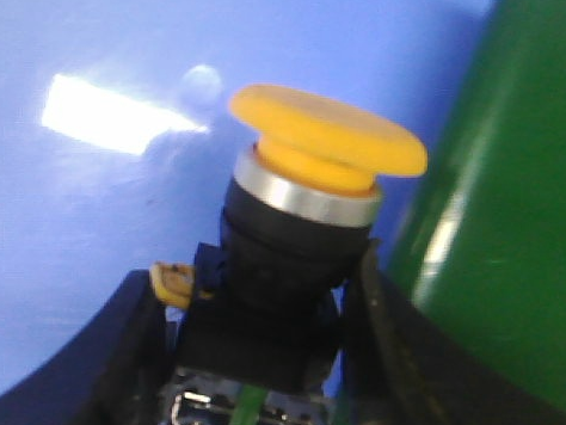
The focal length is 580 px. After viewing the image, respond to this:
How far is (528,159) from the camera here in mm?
168

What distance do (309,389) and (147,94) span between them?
0.141 m

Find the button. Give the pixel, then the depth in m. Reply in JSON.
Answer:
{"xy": [289, 240], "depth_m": 0.108}

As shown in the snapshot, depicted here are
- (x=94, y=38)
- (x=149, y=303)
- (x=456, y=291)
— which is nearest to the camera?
(x=149, y=303)

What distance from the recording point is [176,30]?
21.7 centimetres

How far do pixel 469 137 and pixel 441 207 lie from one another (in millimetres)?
22

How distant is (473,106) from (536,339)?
2.75 inches

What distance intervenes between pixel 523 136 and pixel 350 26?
85 mm

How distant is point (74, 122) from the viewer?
8.53 inches

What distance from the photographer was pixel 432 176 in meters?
0.183

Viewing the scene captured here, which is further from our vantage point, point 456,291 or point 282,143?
point 456,291

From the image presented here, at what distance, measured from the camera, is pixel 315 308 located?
11.8 centimetres

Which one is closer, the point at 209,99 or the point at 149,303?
the point at 149,303

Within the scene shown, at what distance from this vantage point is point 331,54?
224 millimetres

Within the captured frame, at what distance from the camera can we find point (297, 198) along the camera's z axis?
10.6cm

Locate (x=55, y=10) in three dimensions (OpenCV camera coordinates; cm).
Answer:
(-8.4, -7.5, 21.1)

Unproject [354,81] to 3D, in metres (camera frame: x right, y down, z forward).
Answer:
(0.028, -0.051, 0.226)

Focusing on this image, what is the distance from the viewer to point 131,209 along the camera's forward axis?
0.224 metres
